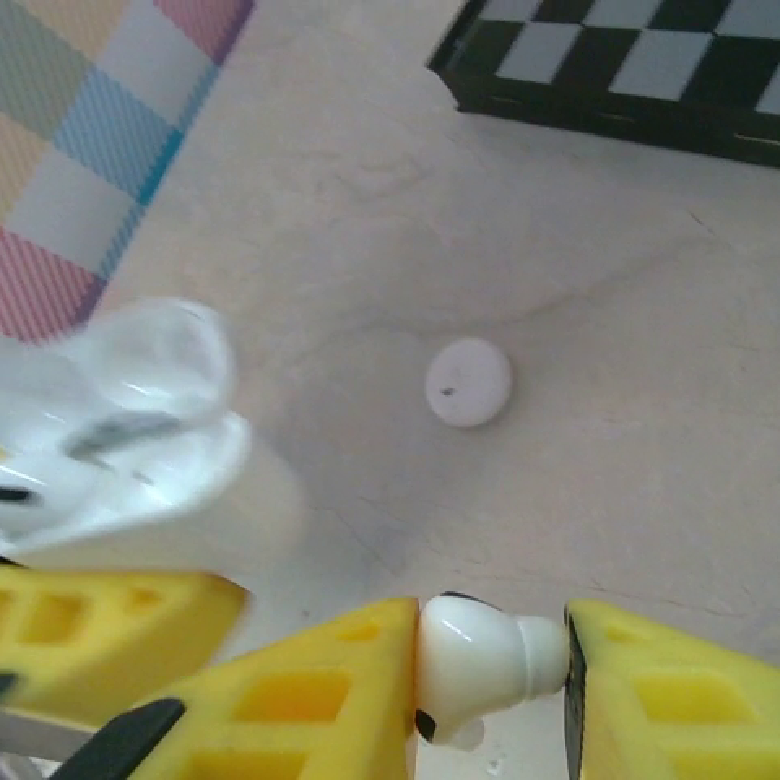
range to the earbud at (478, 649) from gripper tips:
0.5in.
